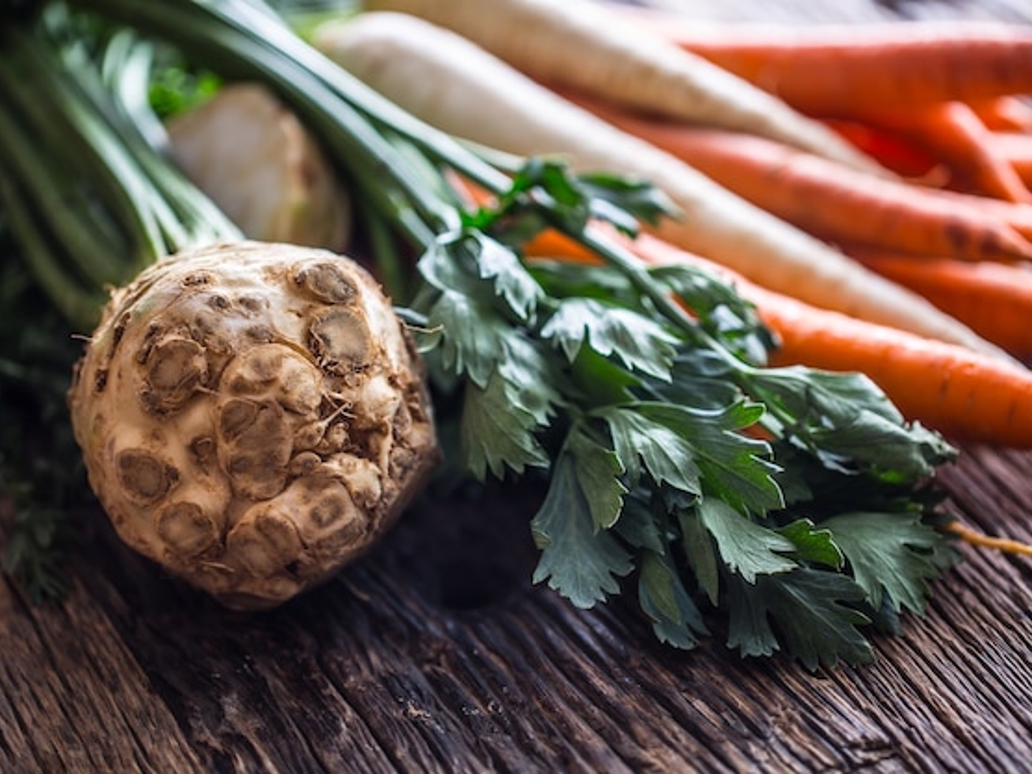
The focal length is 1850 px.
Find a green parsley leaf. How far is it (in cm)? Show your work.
Pixel: (851, 422)
Edge pixels: (756, 375), (936, 464)
Span in pixels = sqrt((936 - 756)^2 + (464 - 375)^2) = 201 px
Actual span: about 6.0 cm
Distance from the camera = focal length * actual span / span in pixels = 1850 * 6.0 / 201 = 55.2 cm
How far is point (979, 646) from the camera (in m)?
0.540
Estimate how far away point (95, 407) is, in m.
0.532
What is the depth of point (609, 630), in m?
0.550
